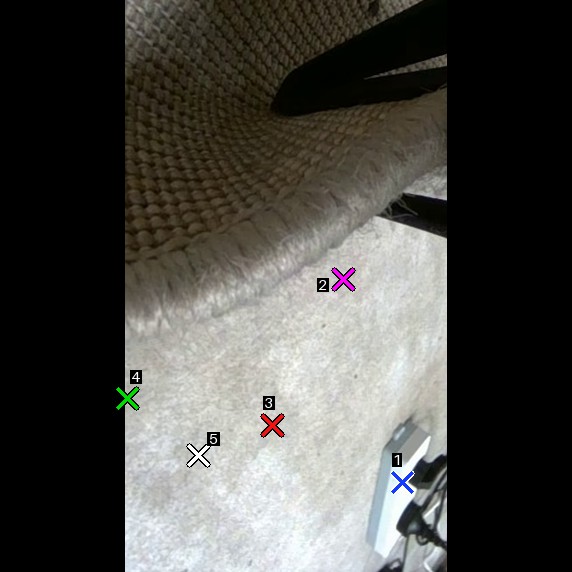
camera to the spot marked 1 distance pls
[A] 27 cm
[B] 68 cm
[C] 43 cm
[B] 68 cm

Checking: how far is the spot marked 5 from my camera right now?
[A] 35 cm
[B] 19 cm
[A] 35 cm

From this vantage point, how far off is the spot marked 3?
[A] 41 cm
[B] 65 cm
[A] 41 cm

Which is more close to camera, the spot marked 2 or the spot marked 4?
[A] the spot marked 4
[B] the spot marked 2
[A] the spot marked 4

